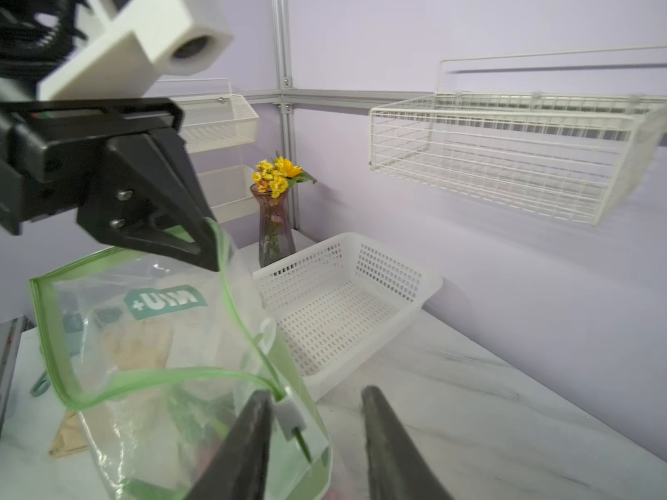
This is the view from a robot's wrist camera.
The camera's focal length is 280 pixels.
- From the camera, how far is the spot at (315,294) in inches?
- 25.7 in
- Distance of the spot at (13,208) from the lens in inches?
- 4.8 in
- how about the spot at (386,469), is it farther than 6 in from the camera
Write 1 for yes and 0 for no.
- 0
